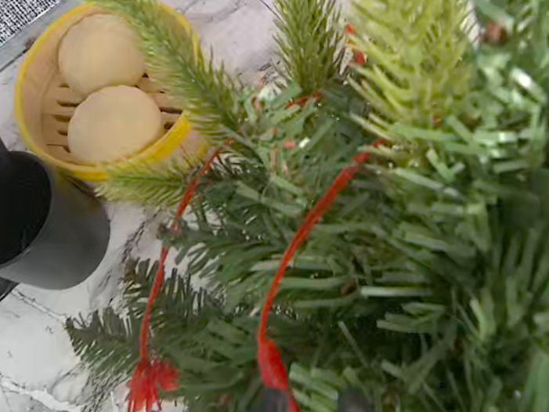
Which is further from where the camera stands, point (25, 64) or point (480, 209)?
point (25, 64)

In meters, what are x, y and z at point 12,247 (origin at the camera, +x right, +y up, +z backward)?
(-0.202, -0.027, -0.427)

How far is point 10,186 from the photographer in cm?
40.6

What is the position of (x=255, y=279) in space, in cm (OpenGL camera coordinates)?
(-0.5, -1.8, -15.1)

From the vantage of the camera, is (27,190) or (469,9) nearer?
(469,9)

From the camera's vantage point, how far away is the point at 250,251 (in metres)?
0.155

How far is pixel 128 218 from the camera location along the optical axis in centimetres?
46.2

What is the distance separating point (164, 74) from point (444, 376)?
12.0 centimetres

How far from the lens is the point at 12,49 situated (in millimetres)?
542

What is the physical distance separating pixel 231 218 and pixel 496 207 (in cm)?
8.6

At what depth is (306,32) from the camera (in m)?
0.175

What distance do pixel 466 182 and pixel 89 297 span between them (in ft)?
1.317

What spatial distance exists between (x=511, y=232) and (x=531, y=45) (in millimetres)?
34

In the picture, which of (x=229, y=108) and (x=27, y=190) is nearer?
(x=229, y=108)

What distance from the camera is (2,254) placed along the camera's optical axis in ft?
1.368

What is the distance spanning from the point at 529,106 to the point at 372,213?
0.169 ft

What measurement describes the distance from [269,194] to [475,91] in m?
0.075

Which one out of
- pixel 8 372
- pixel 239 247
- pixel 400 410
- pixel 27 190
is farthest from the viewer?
pixel 8 372

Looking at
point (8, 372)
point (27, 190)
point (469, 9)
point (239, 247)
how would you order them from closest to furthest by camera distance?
point (469, 9) < point (239, 247) < point (27, 190) < point (8, 372)

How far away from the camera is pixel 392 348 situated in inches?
5.05

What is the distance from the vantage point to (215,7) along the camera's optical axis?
50.4cm

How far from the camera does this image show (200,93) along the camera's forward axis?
0.576 feet

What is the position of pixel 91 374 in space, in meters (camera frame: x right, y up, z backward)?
(-0.139, -0.117, -0.436)
